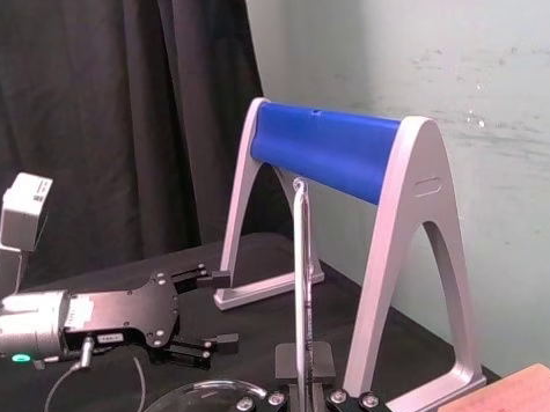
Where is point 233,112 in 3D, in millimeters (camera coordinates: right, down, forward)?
(-96, -214, 1040)

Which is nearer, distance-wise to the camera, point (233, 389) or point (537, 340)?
point (233, 389)

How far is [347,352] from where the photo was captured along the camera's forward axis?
0.519 m

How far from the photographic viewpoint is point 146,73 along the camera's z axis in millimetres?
1031

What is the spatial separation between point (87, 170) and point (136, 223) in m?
0.192

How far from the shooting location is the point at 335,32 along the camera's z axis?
103.1 cm

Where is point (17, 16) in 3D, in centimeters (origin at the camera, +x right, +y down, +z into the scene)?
(-62.4, -46.0, 108.3)

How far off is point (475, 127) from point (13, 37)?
42.13 inches

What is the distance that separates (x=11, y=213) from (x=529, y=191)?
67.0 cm

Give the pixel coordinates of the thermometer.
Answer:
[300, 278]

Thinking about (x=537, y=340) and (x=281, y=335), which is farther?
(x=537, y=340)

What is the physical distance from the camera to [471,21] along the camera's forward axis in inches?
27.66

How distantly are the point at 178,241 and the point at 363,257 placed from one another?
0.468 meters

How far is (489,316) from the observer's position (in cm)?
80.0

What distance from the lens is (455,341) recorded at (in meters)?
0.436

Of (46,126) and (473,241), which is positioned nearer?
(473,241)

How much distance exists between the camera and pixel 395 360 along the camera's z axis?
500 mm

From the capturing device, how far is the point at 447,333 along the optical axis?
3.039 feet
